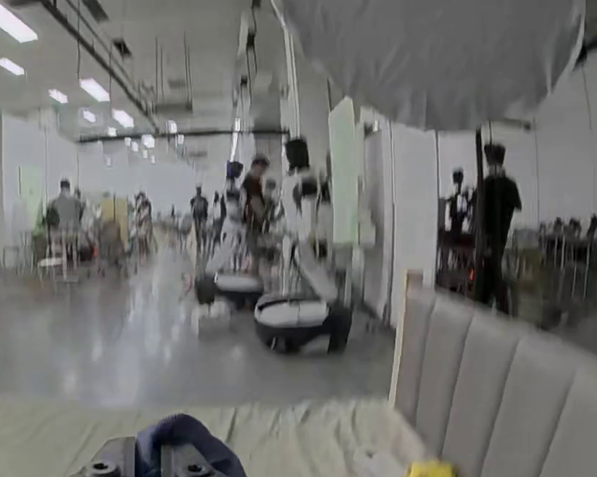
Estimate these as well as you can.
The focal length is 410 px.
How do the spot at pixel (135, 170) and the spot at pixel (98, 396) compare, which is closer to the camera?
the spot at pixel (98, 396)
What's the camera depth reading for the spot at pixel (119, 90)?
7.20 m
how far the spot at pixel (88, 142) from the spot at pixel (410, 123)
7.08 m
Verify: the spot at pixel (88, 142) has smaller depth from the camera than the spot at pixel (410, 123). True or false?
false
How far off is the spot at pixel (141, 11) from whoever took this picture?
6.81 m
